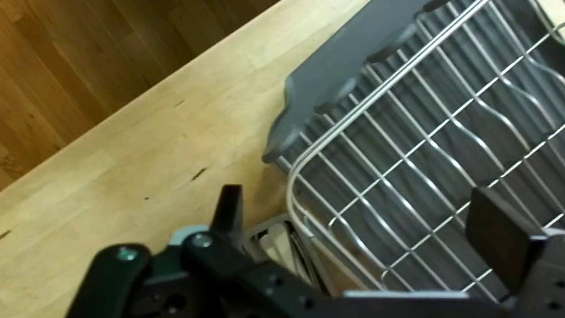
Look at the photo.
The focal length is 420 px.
### What's the length of the vector from the surface at (x=118, y=32) to the surface at (x=477, y=117)?
1. 113.6cm
2. 42.8cm
3. 69.8cm
1.

### Depth reading at the surface at (x=281, y=46)?
1. 44.0cm
2. 20.3cm
3. 95.3cm
4. 9.4cm
1.

### Tell me the distance from the camera to the surface at (x=10, y=35).
1. 50.6cm
2. 79.3cm
3. 194.5cm
4. 124.2cm
4.

### The surface at (x=513, y=81) is how far from the camera?
1. 42.6cm
2. 15.4cm
3. 25.6cm
4. 70.7cm
1.

